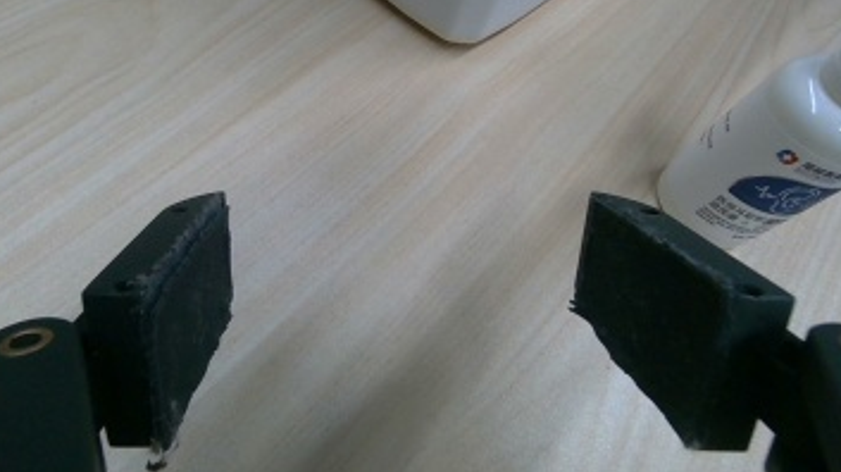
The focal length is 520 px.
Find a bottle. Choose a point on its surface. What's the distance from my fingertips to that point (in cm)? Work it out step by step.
Where the fingertips would meet: at (404, 225), depth ≈ 11.4 cm
Bottle: at (770, 160), depth ≈ 12.3 cm
Forward = object depth − fingertip depth = 12.3 − 11.4 = 0.9 cm
Right of the fingertips ≈ 8.9 cm
Down from the fingertips ≈ -1.5 cm
Distance = √(forward² + right² + down²) = √(0.9² + 8.9² + (-1.5)²) = 9.1 cm
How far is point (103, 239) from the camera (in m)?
0.14
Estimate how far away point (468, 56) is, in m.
0.18
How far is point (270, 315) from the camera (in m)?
0.13
